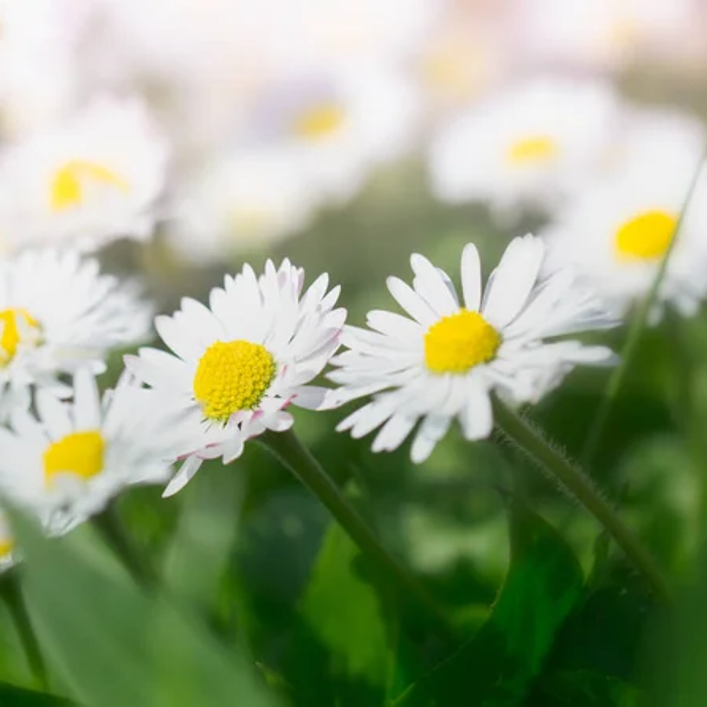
How far is the flower stem near [580, 492] from the chamomile flower near [465, 347] in inches? Just the number.
=> 0.7
How far is the yellow disc floret near [232, 378] from the surface at [154, 427] in inches? Just the number.
=> 0.3
How far is the surface at [181, 416] from the surface at [72, 282] in inches? Just the number.
=> 1.5
At what distance from the camera does the surface at [72, 282] appear in inches? Just the number.
=> 8.3
What depth would a depth sensor at the camera report for the chamomile flower near [465, 347] in inches? Just the number.
=> 6.8
Find the depth of the yellow disc floret near [232, 378]. (Unit: inches) Just the number.
=> 7.1
